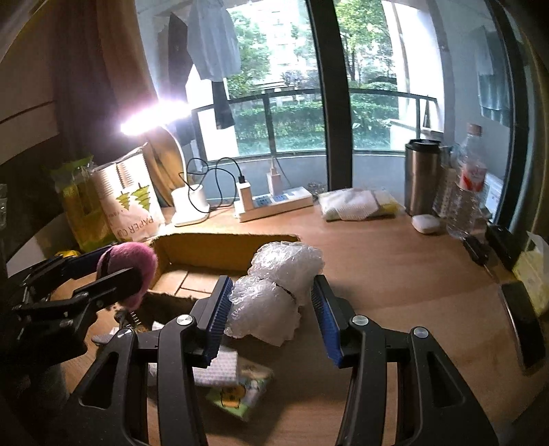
What is the distance between the camera and pixel (396,98)? Answer: 1584mm
Is pixel (312,198) nearer to the point the photo was taken from than pixel (383,279)? Answer: no
Which object lies further away from the lens, pixel (351,177) or pixel (100,301)? Answer: pixel (351,177)
I'd like to know how much farther pixel (174,146) is than pixel (402,258) from where the camera is. Answer: 204mm
How far does pixel (351,177) sit from pixel (174,146)? Answer: 504mm
